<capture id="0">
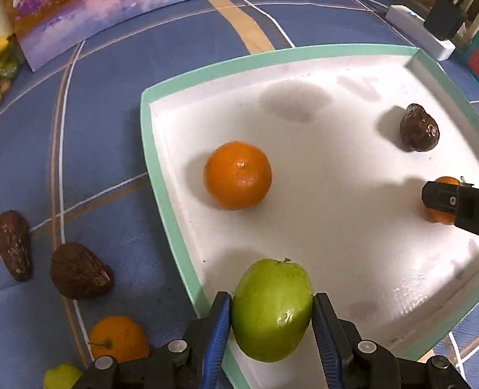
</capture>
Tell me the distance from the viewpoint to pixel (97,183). Somewhere near 170 millimetres.
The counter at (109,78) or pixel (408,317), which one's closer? Pixel (408,317) is the nearer one.
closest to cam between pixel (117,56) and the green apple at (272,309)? The green apple at (272,309).
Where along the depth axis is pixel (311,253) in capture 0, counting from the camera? Approximately 142 millimetres.
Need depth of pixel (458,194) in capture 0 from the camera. 101 millimetres, roughly.
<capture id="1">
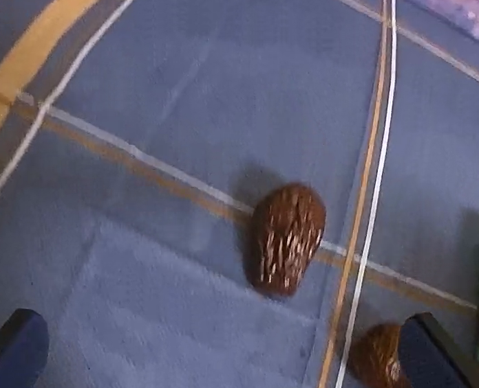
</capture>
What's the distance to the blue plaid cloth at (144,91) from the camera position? 239 millimetres, roughly.
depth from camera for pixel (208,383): Roughly 182 millimetres from the viewpoint.
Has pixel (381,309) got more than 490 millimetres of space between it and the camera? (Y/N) N.
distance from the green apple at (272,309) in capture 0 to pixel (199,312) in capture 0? They're about 34 millimetres apart.
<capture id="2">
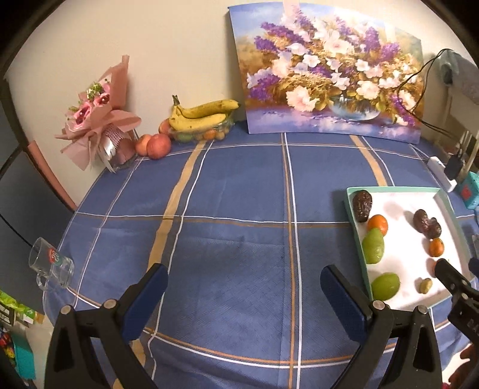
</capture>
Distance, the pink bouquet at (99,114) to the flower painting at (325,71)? roughly 567 millimetres
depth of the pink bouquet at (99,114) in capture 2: Its depth is about 292 millimetres.
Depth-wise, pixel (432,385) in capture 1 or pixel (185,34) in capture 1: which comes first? Pixel (432,385) in capture 1 is nearer.
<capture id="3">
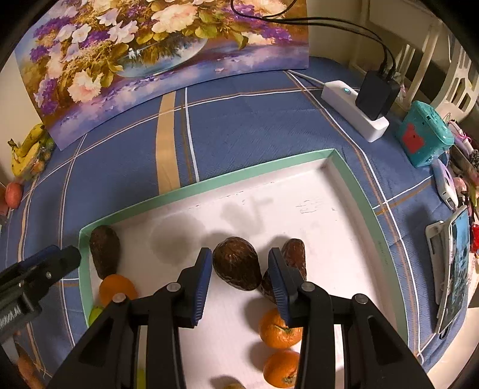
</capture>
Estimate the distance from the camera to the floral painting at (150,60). The depth is 213 millimetres.
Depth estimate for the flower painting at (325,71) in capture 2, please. Its depth is about 332 millimetres.
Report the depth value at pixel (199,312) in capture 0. It's about 106 millimetres away.
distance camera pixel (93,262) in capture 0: Looks like 128 millimetres.
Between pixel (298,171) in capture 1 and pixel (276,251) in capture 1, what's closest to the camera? I'd say pixel (276,251) in capture 1.
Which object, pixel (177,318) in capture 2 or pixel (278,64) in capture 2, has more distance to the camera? I think pixel (278,64) in capture 2.
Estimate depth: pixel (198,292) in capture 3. 76 millimetres.
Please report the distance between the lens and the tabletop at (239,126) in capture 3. Maybe 216 millimetres.
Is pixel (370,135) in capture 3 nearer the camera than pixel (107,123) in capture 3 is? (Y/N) Y.
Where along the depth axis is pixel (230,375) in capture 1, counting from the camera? Its depth is about 187 millimetres.
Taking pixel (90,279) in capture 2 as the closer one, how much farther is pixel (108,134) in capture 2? Around 105 millimetres, I think.
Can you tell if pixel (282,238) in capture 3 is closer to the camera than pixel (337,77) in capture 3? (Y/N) Y.
